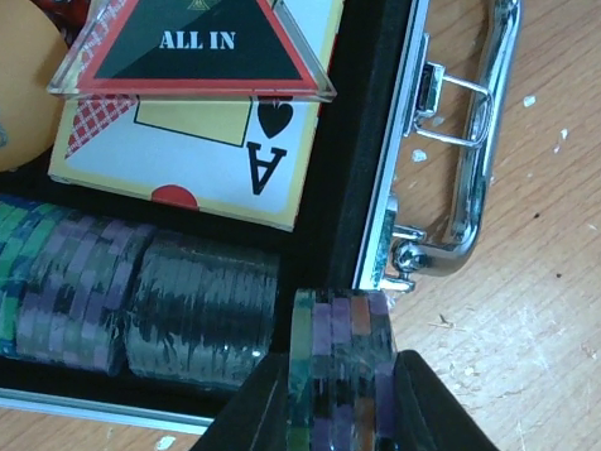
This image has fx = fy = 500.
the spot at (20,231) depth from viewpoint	12.1cm
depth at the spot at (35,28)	12.7cm
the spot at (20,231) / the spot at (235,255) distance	5.1cm
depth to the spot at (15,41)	12.6cm
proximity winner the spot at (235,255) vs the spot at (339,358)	the spot at (339,358)
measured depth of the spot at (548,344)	17.3cm
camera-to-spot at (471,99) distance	15.7cm
